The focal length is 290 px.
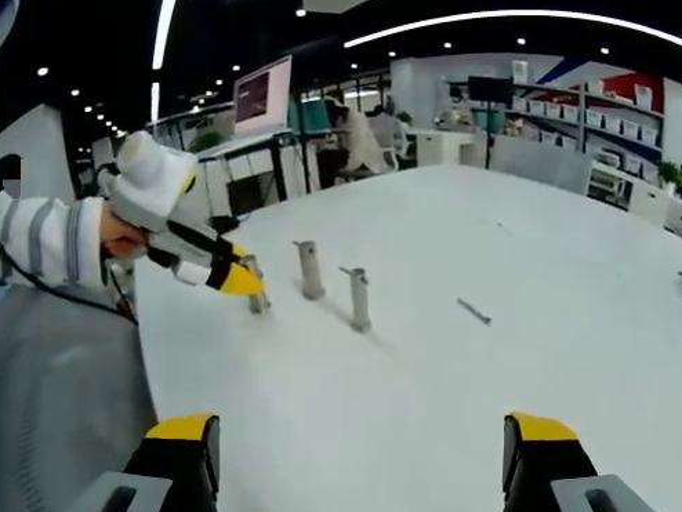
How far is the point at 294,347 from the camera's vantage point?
0.27m

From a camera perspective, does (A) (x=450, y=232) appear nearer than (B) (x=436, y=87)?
Yes

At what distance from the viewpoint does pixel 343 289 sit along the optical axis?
0.35 m

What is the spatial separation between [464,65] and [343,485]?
624.1cm

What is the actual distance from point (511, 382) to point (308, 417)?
0.549ft

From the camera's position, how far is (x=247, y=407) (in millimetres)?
203

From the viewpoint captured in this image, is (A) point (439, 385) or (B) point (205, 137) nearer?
(A) point (439, 385)

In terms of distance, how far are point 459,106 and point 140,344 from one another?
206.31 inches

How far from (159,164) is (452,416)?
0.30 meters

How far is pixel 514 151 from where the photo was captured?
0.97 metres

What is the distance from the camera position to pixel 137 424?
7.29 inches

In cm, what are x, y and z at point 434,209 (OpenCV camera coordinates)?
(19.7, -10.3, 59.6)

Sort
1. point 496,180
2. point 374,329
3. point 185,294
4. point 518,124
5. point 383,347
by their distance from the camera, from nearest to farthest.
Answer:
point 383,347 → point 374,329 → point 185,294 → point 496,180 → point 518,124

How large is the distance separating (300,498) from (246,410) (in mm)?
88

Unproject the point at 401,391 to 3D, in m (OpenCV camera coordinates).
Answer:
(0.047, 0.105, 0.207)

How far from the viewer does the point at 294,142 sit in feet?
7.07

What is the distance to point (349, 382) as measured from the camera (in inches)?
8.70

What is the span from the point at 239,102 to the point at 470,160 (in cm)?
355.8

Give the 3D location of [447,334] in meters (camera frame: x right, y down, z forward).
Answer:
(0.102, 0.074, 0.258)

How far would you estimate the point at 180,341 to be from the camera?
0.28m

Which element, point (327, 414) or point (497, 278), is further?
point (497, 278)

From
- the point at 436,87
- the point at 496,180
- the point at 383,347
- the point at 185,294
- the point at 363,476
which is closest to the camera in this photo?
the point at 363,476

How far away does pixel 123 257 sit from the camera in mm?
231
